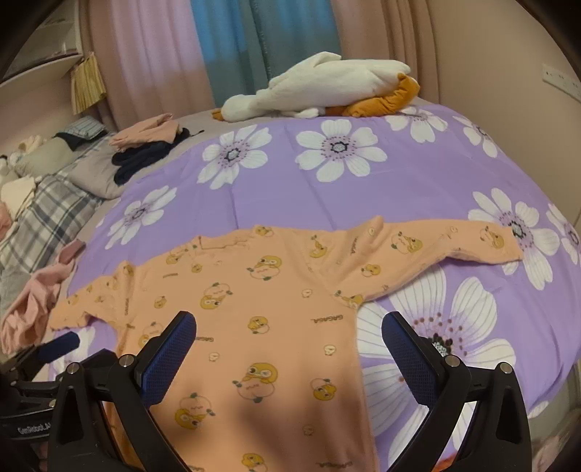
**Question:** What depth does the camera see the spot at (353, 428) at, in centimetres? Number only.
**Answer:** 15.0

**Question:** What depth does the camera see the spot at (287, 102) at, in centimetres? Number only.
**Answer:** 64.3

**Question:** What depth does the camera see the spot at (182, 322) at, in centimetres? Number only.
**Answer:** 9.3

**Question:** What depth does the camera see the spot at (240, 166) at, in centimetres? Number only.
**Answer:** 54.6

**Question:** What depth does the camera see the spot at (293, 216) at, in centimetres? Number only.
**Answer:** 38.5

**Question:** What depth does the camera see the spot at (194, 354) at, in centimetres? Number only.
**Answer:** 22.7

